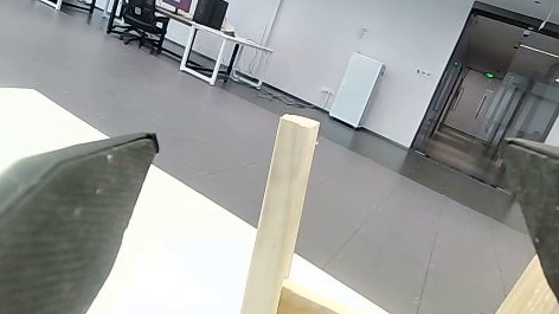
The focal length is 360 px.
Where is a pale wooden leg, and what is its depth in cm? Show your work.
Position in the image: (295, 136)
Opposite edges: (253, 248), (291, 256)
Span in pixels = sqrt((291 - 253)^2 + (256 - 248)^2) = 39 px
Physical span ≈ 2.2 cm
Depth = focal length * physical span / span in pixels = 360 * 2.2 / 39 = 20.3 cm
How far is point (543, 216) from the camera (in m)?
0.077
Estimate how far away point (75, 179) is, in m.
0.063
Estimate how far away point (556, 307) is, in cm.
18.1
